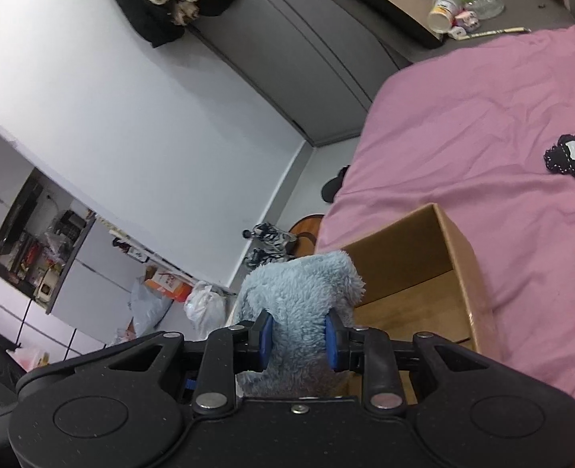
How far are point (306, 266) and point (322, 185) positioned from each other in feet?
4.18

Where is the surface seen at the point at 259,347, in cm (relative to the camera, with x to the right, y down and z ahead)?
(-1.0, 3.9, 9.9)

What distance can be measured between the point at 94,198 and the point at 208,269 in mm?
600

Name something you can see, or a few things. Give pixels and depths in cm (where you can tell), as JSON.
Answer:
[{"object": "open cardboard box", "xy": [424, 283], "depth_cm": 26.3}, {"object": "pink bed", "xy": [472, 111], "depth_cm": 32.3}, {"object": "black pouch", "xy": [572, 155]}]

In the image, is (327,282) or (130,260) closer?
(327,282)

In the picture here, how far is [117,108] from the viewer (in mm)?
1020

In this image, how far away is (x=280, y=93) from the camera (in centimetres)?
141.5

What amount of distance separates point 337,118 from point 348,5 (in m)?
0.89

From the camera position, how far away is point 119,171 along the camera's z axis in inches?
41.76

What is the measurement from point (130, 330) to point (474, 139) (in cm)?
243.7

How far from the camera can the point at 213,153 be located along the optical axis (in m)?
1.31

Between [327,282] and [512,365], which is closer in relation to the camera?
[327,282]

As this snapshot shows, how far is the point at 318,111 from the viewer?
1.42 meters

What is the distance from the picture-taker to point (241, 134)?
139.8cm

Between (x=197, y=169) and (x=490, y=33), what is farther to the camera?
(x=197, y=169)

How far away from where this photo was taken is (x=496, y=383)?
0.170ft

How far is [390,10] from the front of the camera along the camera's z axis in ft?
1.70

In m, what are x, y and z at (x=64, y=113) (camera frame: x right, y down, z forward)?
(-0.894, -0.484, 0.870)
